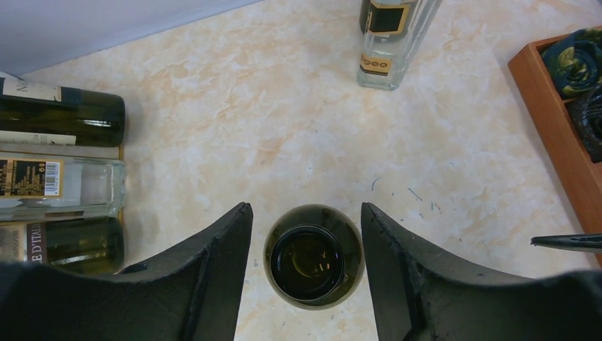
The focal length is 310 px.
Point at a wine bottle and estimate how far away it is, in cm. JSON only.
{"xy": [51, 115], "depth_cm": 35.2}
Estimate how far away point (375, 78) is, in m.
0.415
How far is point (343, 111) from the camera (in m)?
0.439
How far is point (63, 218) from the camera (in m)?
0.355
